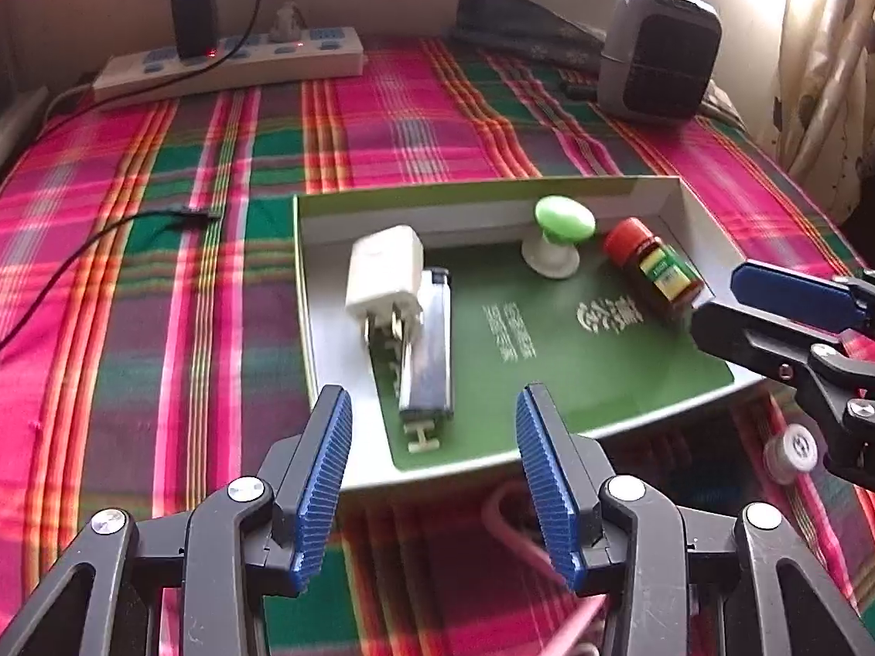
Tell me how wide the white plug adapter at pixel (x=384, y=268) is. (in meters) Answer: 0.034 meters
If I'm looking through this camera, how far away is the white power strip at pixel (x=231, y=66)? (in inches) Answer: 14.5 inches
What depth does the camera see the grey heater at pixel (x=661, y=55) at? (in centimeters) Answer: 36.1 centimeters
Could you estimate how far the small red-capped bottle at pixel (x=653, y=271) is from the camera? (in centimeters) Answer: 23.4 centimeters
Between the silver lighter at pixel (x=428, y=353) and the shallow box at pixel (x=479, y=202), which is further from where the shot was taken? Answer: the shallow box
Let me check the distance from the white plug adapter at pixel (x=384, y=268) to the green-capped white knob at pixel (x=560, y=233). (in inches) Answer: 3.6 inches
